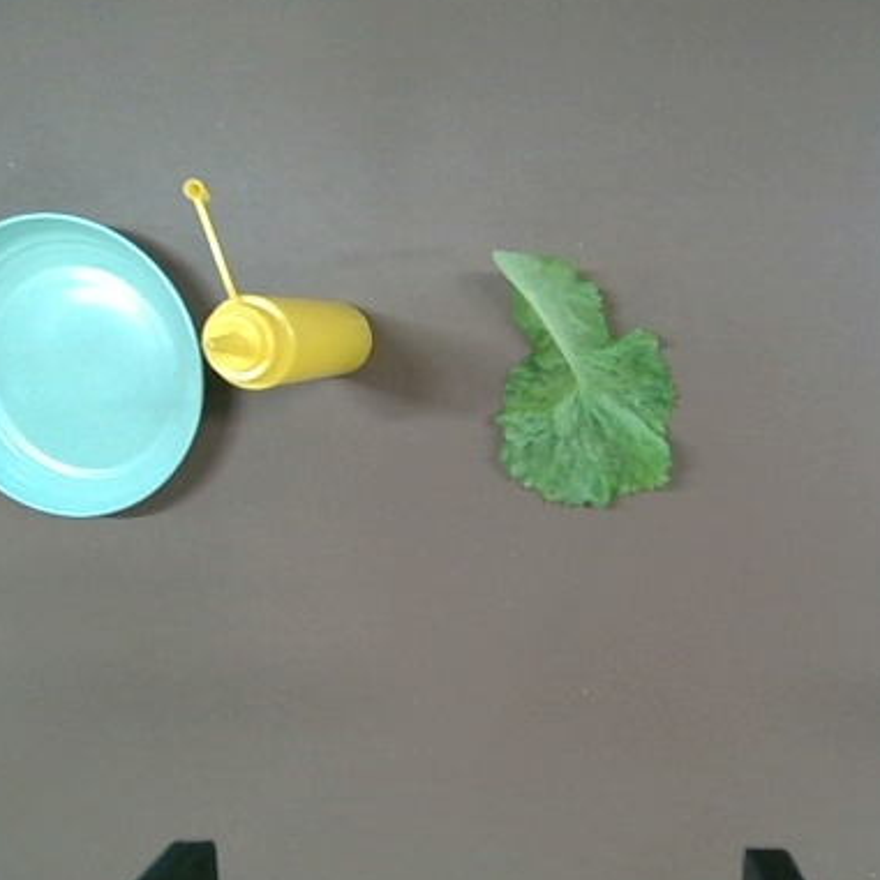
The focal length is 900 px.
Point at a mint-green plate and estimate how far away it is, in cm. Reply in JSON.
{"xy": [63, 363], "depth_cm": 61.0}
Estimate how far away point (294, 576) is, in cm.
62.9
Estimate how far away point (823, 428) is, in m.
0.565
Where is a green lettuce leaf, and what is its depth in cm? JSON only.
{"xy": [592, 398], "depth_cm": 55.9}
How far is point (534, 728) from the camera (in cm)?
63.3
